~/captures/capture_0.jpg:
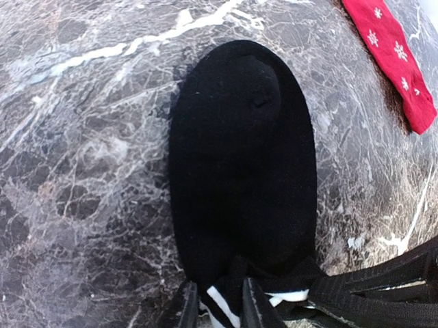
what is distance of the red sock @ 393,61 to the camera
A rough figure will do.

Somewhere near 15 cm.

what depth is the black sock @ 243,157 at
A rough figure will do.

Its depth is about 11 cm.

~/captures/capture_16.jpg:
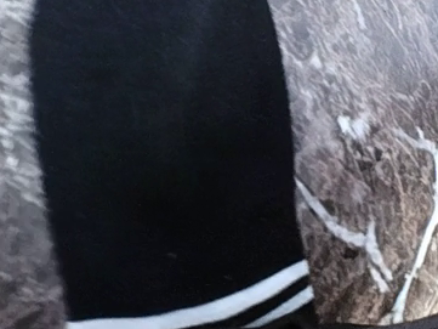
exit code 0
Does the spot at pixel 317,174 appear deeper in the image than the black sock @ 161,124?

Yes.

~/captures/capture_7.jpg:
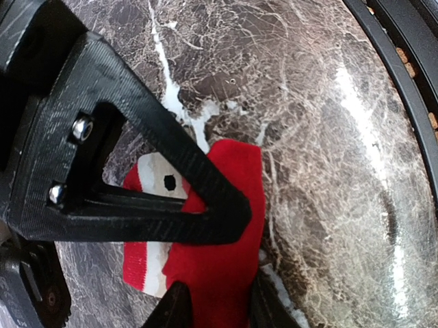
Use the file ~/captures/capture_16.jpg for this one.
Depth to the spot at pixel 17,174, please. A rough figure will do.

The camera is 9 cm from the spot at pixel 17,174.

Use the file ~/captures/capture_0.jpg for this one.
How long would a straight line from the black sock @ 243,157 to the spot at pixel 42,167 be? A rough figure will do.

approx 9 cm

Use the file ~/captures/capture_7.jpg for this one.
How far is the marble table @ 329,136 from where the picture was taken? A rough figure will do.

Approximately 9 cm.

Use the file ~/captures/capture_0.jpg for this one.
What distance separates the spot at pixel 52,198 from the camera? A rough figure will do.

8 cm, roughly.

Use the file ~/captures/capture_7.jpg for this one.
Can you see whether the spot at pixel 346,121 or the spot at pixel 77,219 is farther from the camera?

The spot at pixel 346,121, I'd say.

